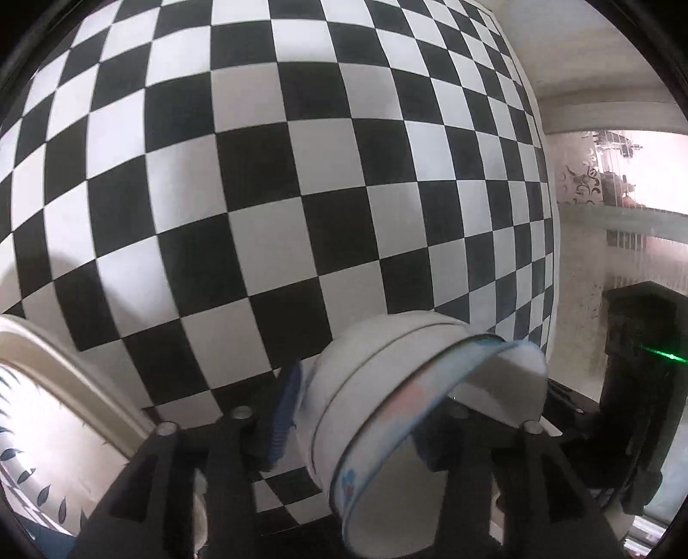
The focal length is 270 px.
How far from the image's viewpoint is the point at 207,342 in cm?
12.1

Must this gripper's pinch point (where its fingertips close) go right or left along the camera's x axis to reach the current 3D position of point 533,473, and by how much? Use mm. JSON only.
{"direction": "right", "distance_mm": 53}

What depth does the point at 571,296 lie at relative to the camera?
0.290m

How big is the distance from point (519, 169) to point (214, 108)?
275 millimetres

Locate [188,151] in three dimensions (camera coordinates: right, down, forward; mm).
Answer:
(-76, -66, 99)

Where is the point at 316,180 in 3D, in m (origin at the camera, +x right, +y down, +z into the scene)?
(-0.015, -0.056, 0.128)

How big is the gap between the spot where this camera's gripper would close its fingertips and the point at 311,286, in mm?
42

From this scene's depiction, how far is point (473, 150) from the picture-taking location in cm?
17.7

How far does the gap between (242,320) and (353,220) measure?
0.080 m

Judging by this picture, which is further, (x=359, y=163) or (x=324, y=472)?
(x=359, y=163)

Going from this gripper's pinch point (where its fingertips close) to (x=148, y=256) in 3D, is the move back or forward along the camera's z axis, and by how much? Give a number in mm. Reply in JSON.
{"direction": "back", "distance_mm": 30}

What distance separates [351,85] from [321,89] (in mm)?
21

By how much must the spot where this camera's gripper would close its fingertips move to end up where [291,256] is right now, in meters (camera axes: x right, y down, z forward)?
(-0.027, -0.051, 0.001)

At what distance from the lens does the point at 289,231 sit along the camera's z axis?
12.7 cm

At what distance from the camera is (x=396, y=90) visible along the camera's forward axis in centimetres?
13.9

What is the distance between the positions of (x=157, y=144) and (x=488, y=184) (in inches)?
9.33

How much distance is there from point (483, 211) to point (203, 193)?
0.659 ft

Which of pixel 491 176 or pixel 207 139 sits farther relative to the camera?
pixel 491 176

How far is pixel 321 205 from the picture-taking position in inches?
5.22

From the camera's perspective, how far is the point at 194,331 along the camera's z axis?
0.384 feet

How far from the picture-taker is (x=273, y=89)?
10.7 cm

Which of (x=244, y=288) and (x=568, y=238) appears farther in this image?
(x=568, y=238)

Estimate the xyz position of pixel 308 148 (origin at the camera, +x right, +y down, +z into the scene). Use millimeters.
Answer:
(-19, -73, 123)

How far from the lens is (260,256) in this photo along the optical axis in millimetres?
124

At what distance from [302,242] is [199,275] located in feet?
0.177

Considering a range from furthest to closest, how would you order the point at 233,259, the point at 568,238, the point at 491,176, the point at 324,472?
the point at 568,238 → the point at 491,176 → the point at 233,259 → the point at 324,472

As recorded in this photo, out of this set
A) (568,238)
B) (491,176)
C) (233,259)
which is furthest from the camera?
(568,238)
